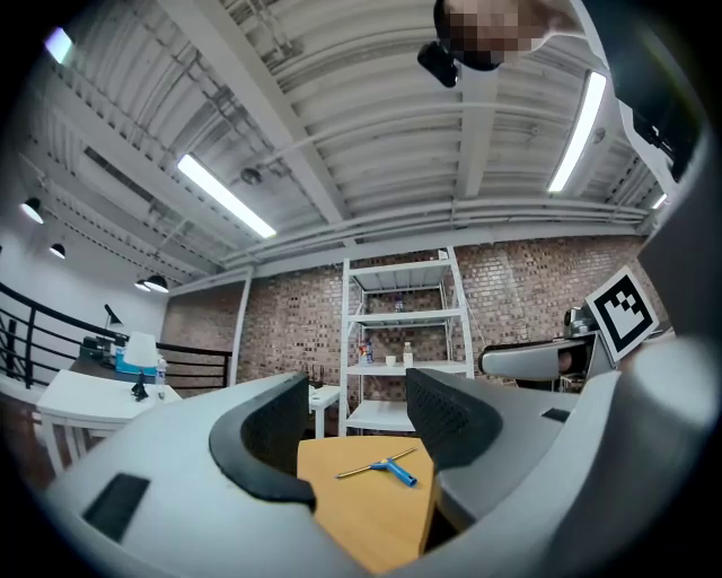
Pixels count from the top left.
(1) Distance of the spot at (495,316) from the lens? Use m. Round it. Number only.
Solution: 1.6
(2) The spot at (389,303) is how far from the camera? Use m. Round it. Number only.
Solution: 2.1
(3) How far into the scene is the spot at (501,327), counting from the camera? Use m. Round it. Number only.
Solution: 1.6
